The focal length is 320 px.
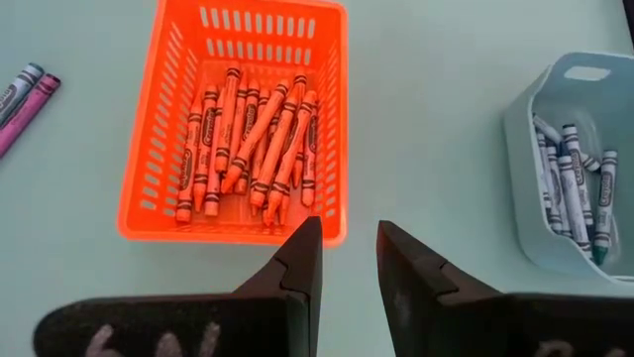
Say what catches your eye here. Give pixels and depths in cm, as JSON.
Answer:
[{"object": "orange tray", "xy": [158, 129], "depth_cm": 18.4}]

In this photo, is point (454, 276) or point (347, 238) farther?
point (347, 238)

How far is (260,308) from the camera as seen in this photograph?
3.6cm

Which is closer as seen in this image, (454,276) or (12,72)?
(454,276)

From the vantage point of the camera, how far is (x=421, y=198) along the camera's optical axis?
239mm

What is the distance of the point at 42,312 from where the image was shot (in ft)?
0.62

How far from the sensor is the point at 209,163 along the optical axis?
21.6 cm

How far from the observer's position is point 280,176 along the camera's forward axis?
0.21 meters

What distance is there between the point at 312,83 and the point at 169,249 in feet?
0.51

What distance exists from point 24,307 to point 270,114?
0.19 meters

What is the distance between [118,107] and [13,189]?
81 millimetres

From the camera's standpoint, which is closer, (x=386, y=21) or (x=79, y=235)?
(x=79, y=235)

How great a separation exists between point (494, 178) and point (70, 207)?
30.1 centimetres

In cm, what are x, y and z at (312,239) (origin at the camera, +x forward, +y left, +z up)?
(8.6, 0.3, -1.6)

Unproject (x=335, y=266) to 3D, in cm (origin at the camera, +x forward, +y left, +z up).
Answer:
(21.8, -0.9, -5.8)

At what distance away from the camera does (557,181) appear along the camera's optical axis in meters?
0.25

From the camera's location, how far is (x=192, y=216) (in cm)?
21.0

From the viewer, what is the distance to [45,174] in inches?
8.11
